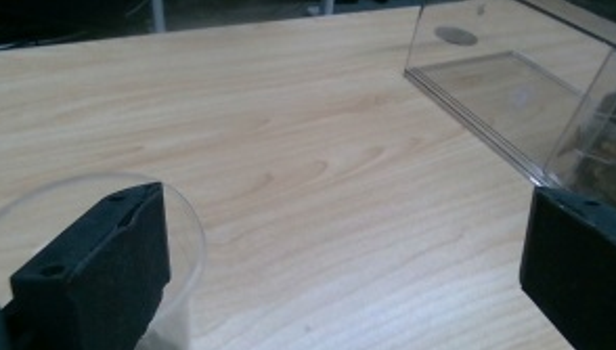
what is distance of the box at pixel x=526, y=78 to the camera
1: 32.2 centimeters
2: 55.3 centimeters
1
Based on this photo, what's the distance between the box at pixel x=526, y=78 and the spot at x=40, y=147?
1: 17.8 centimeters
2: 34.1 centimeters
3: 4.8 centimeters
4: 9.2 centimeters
2
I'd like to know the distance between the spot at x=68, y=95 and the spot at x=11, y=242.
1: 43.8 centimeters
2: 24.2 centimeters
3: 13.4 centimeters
2
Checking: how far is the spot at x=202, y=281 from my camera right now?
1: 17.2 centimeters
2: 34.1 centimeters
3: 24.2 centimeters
3
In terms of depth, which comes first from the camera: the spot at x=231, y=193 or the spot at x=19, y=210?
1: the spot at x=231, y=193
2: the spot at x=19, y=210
2
